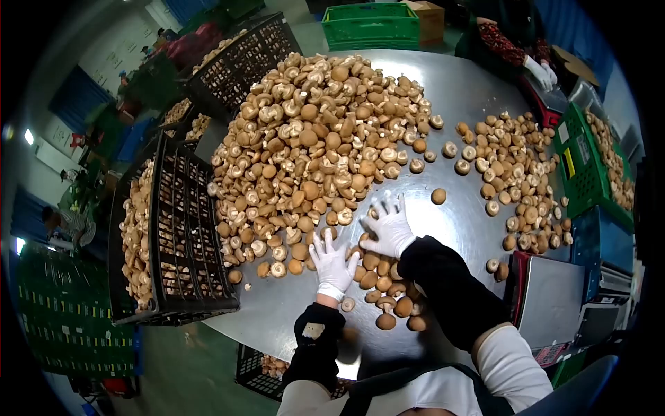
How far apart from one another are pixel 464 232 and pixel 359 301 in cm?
31.6

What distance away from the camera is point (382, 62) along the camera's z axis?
0.725 meters

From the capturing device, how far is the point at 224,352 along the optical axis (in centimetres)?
121.8

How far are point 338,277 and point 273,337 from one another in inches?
10.23

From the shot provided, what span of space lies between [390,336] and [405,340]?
39mm

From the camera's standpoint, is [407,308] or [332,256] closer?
[407,308]

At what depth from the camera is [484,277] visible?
405 millimetres

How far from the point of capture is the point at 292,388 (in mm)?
261

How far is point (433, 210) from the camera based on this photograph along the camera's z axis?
0.499 metres

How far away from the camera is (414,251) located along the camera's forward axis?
370 millimetres

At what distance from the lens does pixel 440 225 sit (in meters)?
0.483

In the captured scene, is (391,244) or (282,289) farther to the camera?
(282,289)

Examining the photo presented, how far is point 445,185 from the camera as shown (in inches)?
20.05

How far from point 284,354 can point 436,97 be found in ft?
3.101

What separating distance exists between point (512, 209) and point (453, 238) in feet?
0.763

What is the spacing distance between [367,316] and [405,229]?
0.228 meters

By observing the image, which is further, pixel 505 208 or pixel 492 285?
pixel 505 208

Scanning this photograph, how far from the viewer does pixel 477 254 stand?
0.428 meters

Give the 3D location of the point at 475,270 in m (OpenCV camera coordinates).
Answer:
(0.377, 0.148, 0.417)

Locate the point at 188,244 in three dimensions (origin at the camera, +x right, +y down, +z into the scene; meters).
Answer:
(-0.363, 0.090, 0.481)

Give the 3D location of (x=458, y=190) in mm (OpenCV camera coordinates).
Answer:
(366, -57, 496)
